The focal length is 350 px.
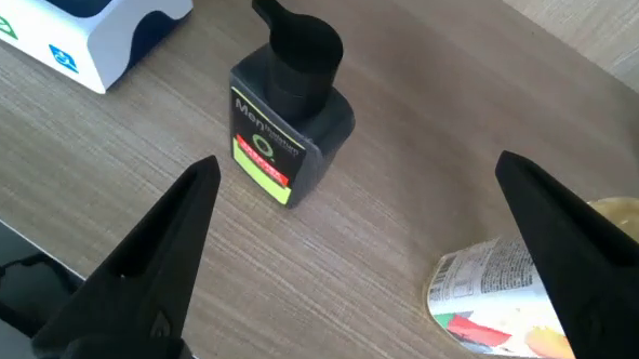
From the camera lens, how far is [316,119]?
0.203 m

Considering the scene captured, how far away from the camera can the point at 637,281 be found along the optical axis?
0.230ft

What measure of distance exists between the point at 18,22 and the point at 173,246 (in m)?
0.254

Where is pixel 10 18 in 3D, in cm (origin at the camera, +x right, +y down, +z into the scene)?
(-20.4, -10.6, 23.8)

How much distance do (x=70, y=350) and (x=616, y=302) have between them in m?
0.103

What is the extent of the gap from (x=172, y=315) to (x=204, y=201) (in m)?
0.036

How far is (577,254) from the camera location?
80 mm

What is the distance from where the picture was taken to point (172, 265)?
8.3 cm

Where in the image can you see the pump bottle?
(287, 119)

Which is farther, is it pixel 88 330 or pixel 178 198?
pixel 178 198

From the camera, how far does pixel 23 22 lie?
23.5cm

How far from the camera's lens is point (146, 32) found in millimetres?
274

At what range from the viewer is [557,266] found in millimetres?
88

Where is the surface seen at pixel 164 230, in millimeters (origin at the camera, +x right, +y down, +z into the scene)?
(-39, 13, 91)

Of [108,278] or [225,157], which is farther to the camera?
[225,157]

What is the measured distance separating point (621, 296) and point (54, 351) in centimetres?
10.6

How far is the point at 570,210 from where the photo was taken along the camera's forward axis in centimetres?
8.9
